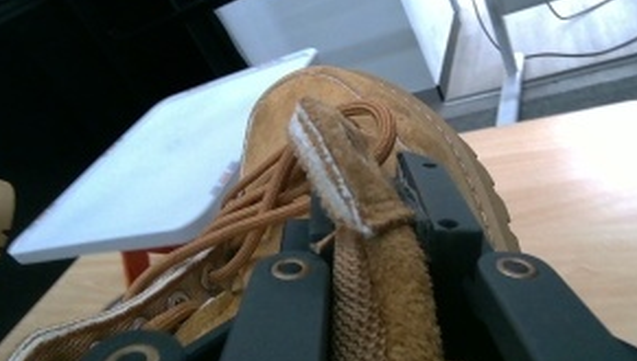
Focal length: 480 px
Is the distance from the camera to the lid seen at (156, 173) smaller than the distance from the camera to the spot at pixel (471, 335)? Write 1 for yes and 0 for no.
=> 0
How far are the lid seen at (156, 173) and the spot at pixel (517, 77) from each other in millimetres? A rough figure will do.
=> About 1599 mm.
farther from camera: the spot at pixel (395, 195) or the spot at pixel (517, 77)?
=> The spot at pixel (517, 77).
